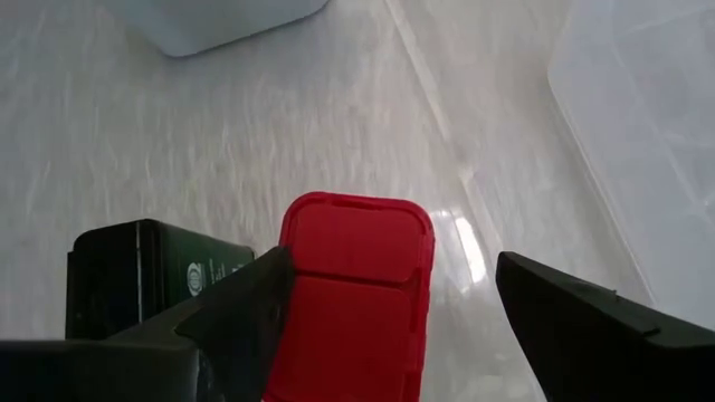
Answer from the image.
Measured left/right from the fingertips, the dark tin at <145, 278> sits 0.08 metres left.
Seen from the camera, the red spice tin at <356, 278> lies at a depth of 0.11 metres.
The lateral correction needed for the red spice tin at <356, 278> is to the left.
The distance from the camera to the dark tin at <145, 278> is 0.11 metres.
